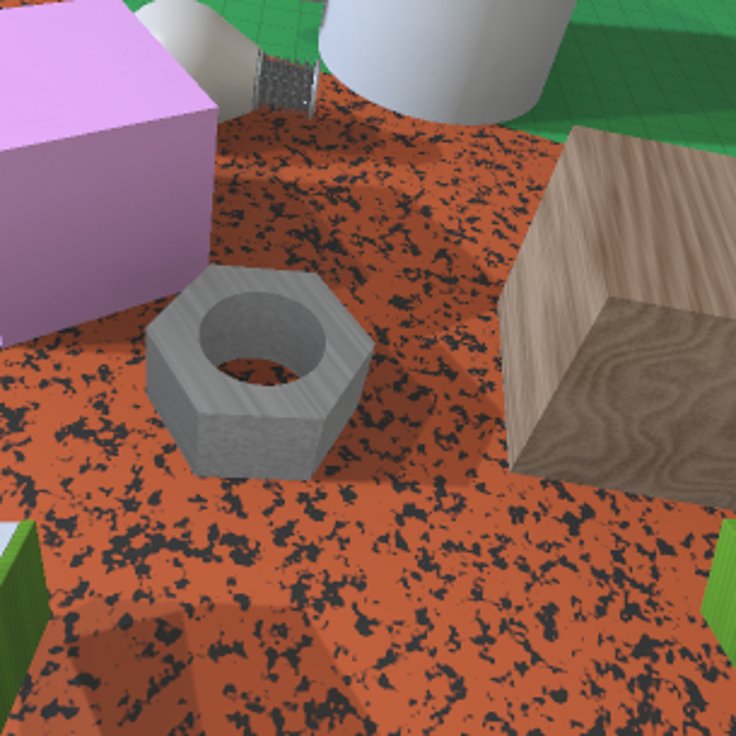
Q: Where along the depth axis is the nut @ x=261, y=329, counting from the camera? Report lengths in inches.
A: 6.8
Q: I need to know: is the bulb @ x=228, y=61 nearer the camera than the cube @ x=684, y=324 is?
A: No
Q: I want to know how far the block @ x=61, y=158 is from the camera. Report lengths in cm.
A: 14.3
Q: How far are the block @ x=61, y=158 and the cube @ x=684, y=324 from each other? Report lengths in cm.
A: 11.2
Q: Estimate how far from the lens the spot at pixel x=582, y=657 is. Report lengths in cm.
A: 14.8
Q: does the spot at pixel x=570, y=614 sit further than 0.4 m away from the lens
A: No
